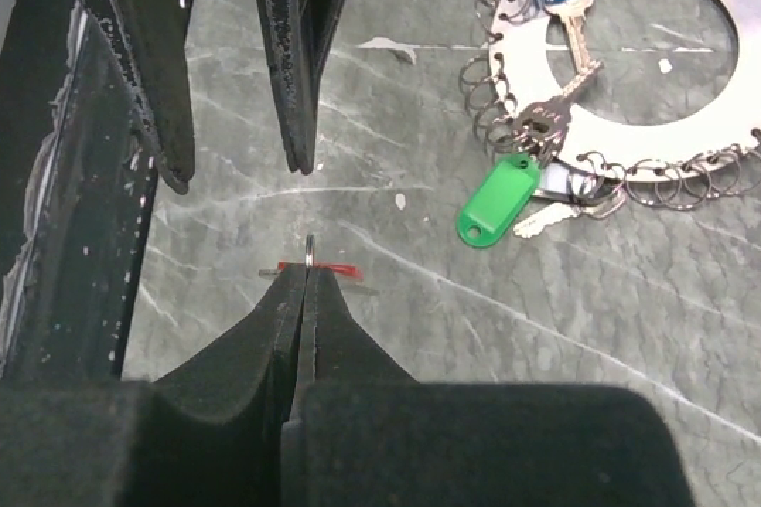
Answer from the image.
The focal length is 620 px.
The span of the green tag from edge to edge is 21 millimeters.
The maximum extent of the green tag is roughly 49 millimeters.
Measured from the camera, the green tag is 289 millimeters away.
